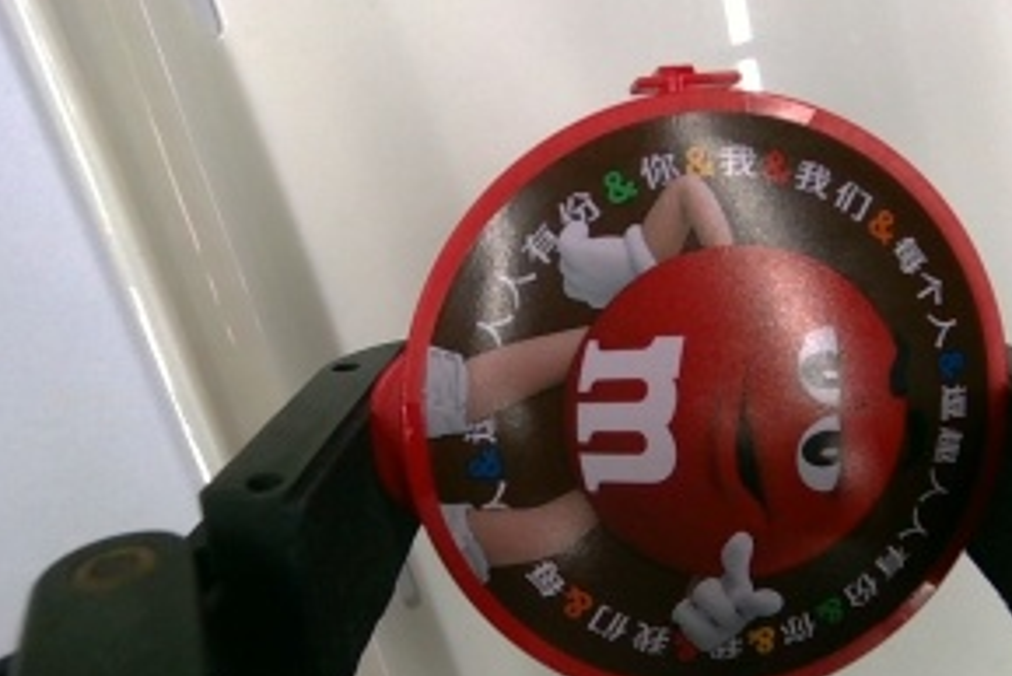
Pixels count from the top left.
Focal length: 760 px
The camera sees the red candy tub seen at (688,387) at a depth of 6.6 cm.
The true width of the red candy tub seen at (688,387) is 5.5 cm.
